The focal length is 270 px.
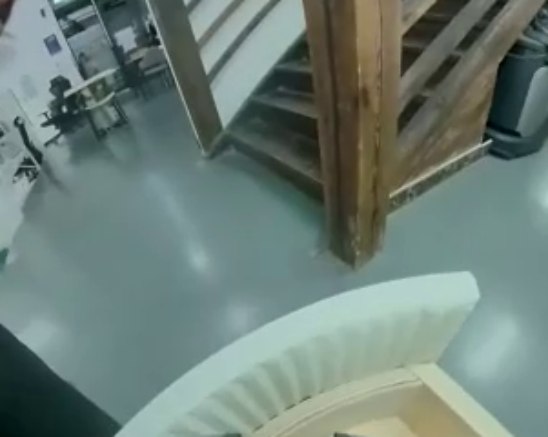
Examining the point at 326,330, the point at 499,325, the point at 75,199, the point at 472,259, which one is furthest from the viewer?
the point at 75,199

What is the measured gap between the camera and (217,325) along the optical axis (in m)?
0.93

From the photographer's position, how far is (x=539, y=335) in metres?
0.62

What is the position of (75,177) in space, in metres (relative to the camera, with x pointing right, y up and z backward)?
(-2.074, 0.542, -2.676)

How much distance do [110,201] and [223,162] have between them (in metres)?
0.89

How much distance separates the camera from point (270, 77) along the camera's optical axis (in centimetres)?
194.1

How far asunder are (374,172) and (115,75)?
5007mm

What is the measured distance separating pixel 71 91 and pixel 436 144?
14.043ft

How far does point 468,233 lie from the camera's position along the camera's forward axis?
1012 millimetres

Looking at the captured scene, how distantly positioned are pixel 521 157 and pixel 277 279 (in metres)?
1.69

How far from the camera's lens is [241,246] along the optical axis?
1.22 metres

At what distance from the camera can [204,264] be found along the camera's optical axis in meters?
1.19

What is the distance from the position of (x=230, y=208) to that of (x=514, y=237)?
4.404 feet

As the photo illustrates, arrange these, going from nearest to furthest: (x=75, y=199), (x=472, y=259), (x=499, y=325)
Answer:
(x=499, y=325) → (x=472, y=259) → (x=75, y=199)

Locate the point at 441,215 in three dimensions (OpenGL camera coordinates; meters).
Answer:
(0.731, 0.045, -1.120)

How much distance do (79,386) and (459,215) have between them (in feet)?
5.86

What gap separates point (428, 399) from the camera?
0.13 meters

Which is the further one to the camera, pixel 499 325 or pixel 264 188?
pixel 264 188

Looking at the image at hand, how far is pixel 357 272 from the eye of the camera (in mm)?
976

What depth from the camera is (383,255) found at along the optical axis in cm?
100.9

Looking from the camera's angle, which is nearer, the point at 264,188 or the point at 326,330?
the point at 326,330

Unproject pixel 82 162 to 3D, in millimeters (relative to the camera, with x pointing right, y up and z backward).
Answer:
(-2203, 760, -2988)
